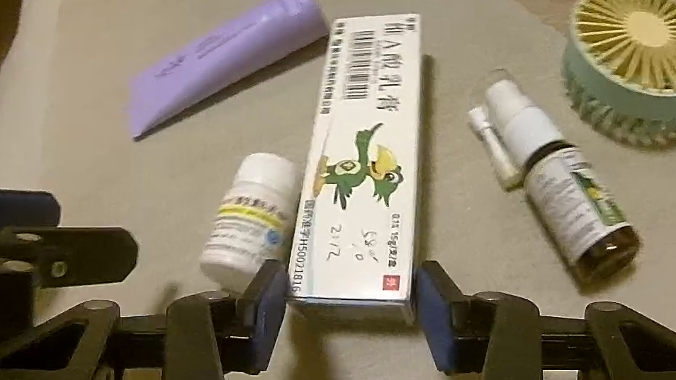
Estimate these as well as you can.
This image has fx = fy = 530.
Under the convention that brightness falls off with distance from the lens in a depth image, which object shows up more dimly, the purple tube near x=287, y=22 or the bottle near x=598, y=243?
the purple tube
If a strip of tape covers one side edge of the picture far enough to hide the purple tube near x=287, y=22 but not the bottle near x=598, y=243, which edge is it on: right or left?
left
Which half, top or bottom, does the bottle near x=598, y=243 occupy after the frame is given a three-quarter turn clockwise?
top
If I tell someone to run a cable straight from the camera to one object, which needs less cable, the bottle near x=598, y=243 or the purple tube near x=287, y=22?
the bottle
